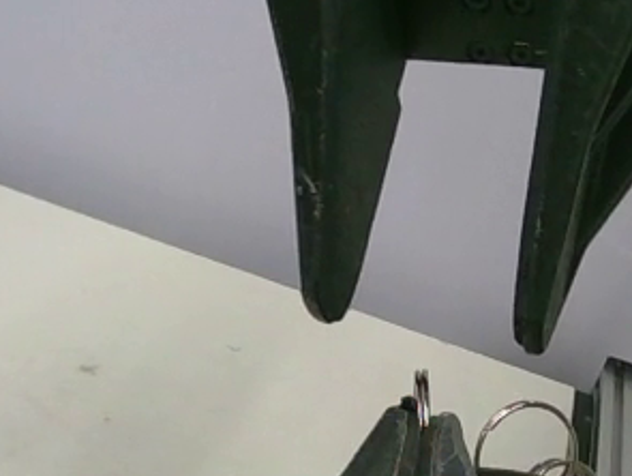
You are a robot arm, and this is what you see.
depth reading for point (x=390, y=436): 124 mm
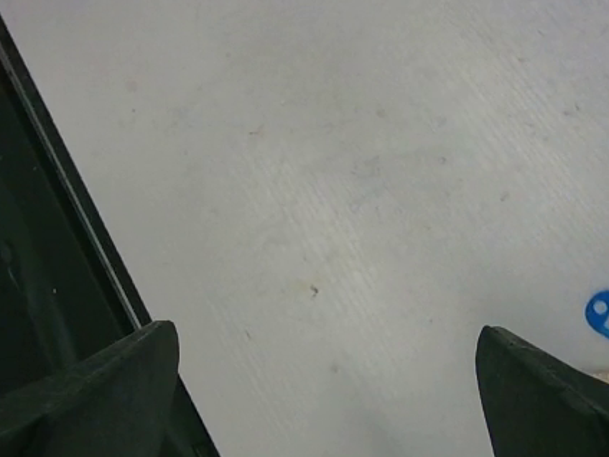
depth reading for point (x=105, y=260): 388 mm
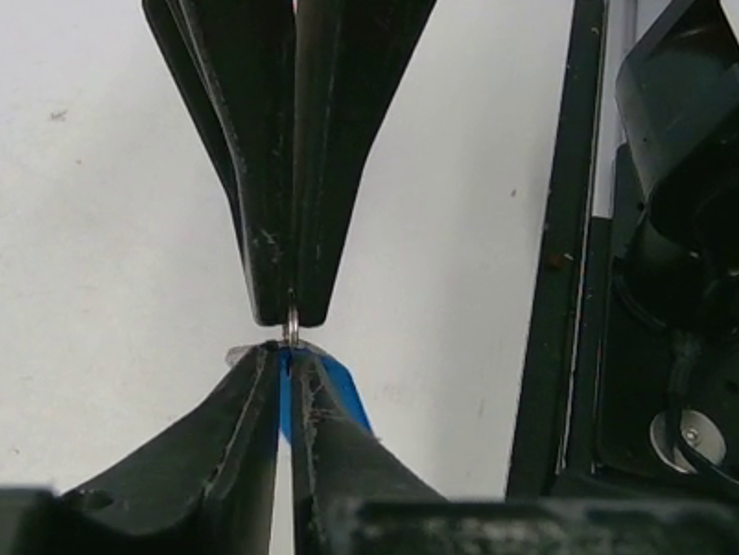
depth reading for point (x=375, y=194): 416 mm
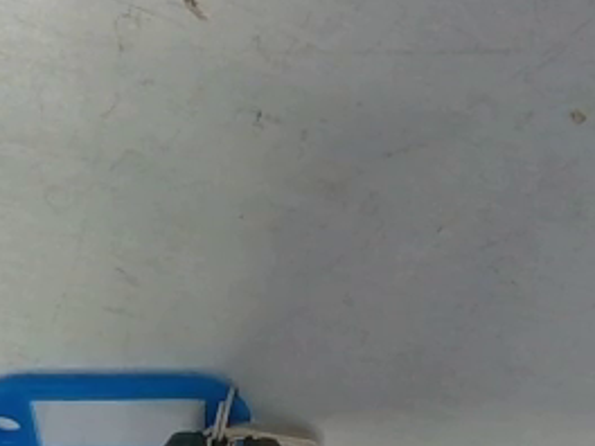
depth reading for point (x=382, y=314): 144 mm
